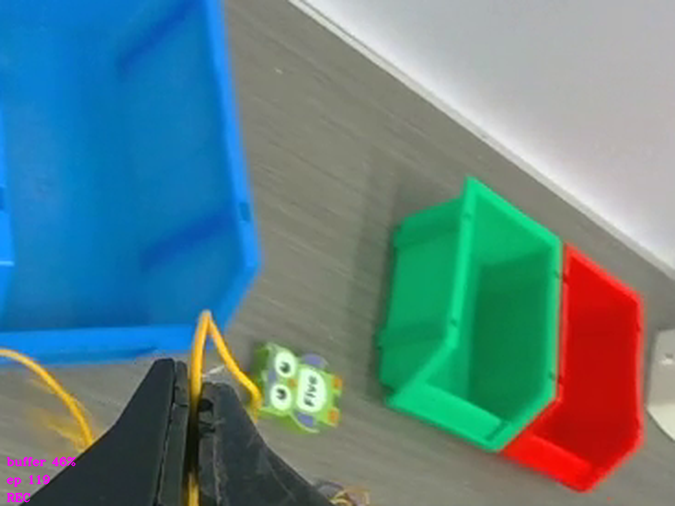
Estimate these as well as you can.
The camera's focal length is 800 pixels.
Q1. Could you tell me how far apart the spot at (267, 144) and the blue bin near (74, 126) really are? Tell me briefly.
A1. My estimate is 16.4 cm.

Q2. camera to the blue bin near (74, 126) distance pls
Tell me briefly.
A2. I'd say 49.9 cm.

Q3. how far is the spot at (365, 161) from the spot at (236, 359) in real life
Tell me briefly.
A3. About 22.8 cm apart.

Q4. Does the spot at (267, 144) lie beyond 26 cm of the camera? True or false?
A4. true

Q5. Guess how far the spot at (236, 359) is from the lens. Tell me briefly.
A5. Somewhere near 54.3 cm.

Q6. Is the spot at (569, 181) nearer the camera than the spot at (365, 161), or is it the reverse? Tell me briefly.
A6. The spot at (365, 161) is closest.

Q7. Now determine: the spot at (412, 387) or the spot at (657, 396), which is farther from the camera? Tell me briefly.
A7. The spot at (657, 396) sits farther back.

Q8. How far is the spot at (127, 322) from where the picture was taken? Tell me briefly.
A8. Maybe 48.7 cm.

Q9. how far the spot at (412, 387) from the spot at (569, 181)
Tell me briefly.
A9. They're about 39.2 cm apart.

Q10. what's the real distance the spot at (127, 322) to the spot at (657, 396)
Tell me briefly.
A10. Somewhere around 60.9 cm.

